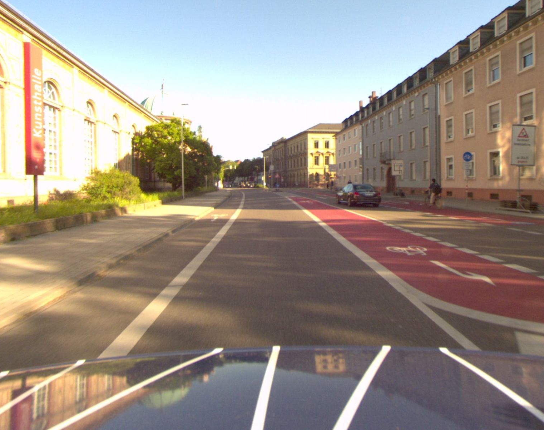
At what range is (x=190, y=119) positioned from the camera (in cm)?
7550

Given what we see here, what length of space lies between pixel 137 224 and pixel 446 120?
2768 centimetres

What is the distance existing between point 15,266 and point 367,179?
158ft

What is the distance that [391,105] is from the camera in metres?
39.6

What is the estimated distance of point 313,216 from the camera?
15.2m

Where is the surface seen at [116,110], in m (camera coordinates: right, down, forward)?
(-13.90, -9.42, 28.62)

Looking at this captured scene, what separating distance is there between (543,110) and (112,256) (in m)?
23.7

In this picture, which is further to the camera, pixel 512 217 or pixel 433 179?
pixel 433 179

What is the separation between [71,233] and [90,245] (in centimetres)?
247

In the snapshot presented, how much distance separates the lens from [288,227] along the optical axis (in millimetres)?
11925

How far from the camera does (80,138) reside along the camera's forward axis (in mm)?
22638

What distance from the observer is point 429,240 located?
8668mm

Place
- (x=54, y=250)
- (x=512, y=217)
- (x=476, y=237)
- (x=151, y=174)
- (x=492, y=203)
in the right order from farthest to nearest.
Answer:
(x=151, y=174), (x=492, y=203), (x=512, y=217), (x=476, y=237), (x=54, y=250)

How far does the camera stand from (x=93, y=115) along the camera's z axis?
82.1 feet

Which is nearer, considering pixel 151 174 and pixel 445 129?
pixel 445 129

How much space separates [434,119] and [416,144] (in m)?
4.07

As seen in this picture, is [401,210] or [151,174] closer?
[401,210]

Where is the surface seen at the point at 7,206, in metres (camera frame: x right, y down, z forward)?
(-12.33, -0.44, 15.45)

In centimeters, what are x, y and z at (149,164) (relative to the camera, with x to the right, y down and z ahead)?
(-1510, -639, 3996)

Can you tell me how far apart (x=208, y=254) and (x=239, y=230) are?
3.47m

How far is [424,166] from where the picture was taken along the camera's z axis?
32.8 meters

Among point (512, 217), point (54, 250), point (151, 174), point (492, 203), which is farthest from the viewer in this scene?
point (151, 174)

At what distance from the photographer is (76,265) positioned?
6.74 m
